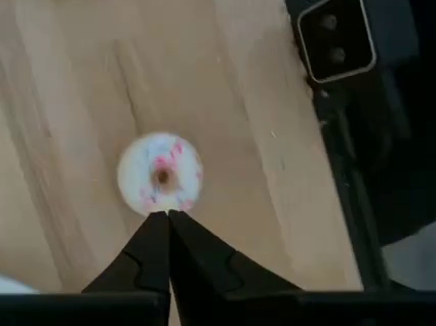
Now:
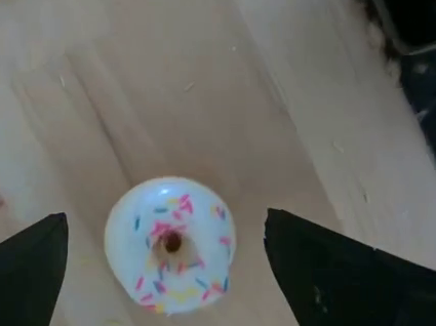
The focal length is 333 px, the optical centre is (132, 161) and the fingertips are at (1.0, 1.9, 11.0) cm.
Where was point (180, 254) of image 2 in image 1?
[167, 182]
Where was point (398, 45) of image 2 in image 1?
[313, 77]
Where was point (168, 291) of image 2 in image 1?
[158, 203]
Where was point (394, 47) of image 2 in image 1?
[311, 78]
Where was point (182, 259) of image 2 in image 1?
[168, 185]
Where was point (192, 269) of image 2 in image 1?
[174, 190]
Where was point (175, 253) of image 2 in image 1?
[164, 182]
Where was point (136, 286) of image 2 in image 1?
[141, 194]
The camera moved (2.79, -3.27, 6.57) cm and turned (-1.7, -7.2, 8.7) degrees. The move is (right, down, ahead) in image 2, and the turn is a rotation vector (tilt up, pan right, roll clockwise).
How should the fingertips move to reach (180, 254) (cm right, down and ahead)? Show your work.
Same point in image 1: (167, 182)
Lens distortion: small
With the camera's turn undone = (167, 182) rotated by (1.7, 7.2, -8.7) degrees = (212, 164)
Shift in y = 164 - 254 = -90 px
Pixels from centre = 164 - 161 = 3 px
Depth = (focal length · move down - pixels from centre · move ahead) / shift = (333 · (-3.27) - 3 · 6.57) / (-90) = (-1088.91 - 19.71) / (-90) = -1108.62 / (-90) = 12.3 cm
Right of the camera = (x - centre x) · depth / focal length = (180 - 132) · 12.3 / 333 = 1.8 cm
Down from the camera = (y - centre y) · depth / focal length = (254 - 161) · 12.3 / 333 = 3.4 cm
Offset = (right, down, depth) - fingertips = (1.8, 3.4, 12.3) - (1.0, 1.9, 11.0) = (0.8, 1.5, 1.3) cm
Would closing now pinch that exact spot? no
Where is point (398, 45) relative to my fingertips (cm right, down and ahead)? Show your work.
Same point in image 1: (313, 77)
Lens distortion: small
With the camera's turn undone = (313, 77) rotated by (1.7, 7.2, -8.7) degrees = (356, 27)
Shift in x = 356 - 398 = -42 px
Pixels from centre = 356 - 132 = 224 px
Depth = (focal length · move right - pixels from centre · move ahead) / shift = (333 · 2.79 - 224 · 6.57) / (-42) = (929.07 - 1471.68) / (-42) = -542.61 / (-42) = 12.9 cm
Right of the camera = (x - centre x) · depth / focal length = (398 - 132) · 12.9 / 333 = 10.3 cm
Down from the camera = (y - centre y) · depth / focal length = (45 - 161) · 12.9 / 333 = -4.5 cm
Offset = (right, down, depth) - fingertips = (10.3, -4.5, 12.9) - (1.0, 1.9, 11.0) = (9.3, -6.4, 1.9) cm
Would closing now pinch that exact spot? no
